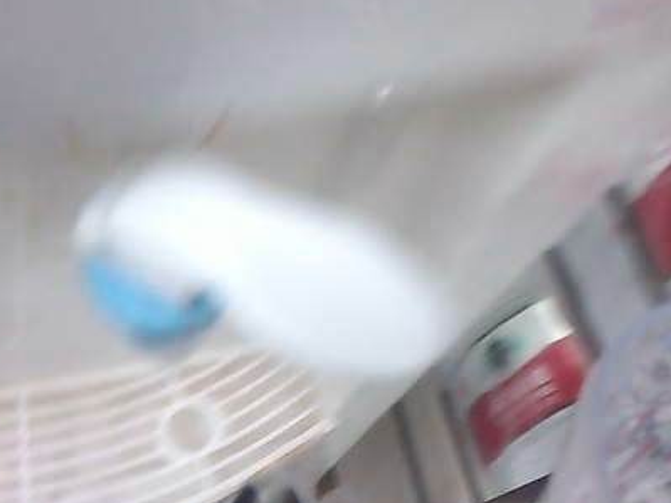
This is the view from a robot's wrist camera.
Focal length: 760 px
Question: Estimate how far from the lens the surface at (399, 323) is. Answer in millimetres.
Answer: 96 millimetres or so.

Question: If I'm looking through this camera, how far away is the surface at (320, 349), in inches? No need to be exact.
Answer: Depth: 4 inches.

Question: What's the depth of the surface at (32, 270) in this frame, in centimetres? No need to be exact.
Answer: I'd say 21 centimetres.

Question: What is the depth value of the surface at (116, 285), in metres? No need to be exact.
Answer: Estimated at 0.11 metres.

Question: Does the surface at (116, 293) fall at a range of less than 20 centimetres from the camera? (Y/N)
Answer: Y.

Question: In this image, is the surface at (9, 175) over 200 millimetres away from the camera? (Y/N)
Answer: N.

